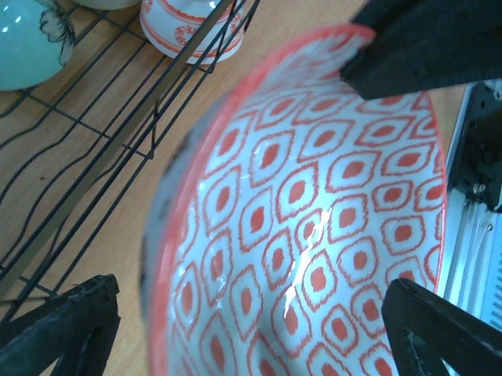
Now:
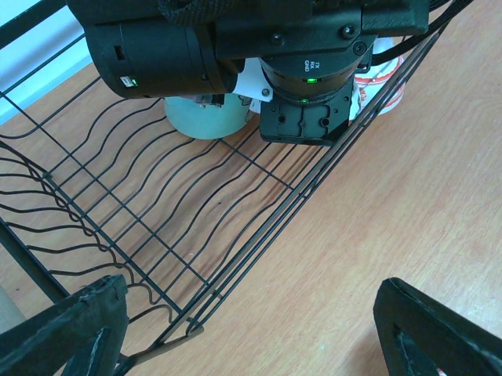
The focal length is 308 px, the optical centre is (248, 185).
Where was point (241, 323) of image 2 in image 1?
hidden
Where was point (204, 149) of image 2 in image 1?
[7, 107]
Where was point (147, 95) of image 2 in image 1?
moved
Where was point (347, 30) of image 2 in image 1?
moved
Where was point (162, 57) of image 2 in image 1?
moved
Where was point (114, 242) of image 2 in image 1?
out of view
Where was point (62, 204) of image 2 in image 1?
out of view
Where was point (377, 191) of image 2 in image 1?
hidden
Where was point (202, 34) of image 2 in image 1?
moved
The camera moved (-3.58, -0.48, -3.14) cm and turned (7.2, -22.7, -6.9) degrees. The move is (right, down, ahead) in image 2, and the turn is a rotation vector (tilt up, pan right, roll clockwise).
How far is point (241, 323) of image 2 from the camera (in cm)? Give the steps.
Match in image 1: hidden, so can't triangulate
Depth ~ 30.5 cm
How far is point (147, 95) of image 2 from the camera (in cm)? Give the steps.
Match in image 1: it moved, so can't triangulate
Depth ~ 15.8 cm
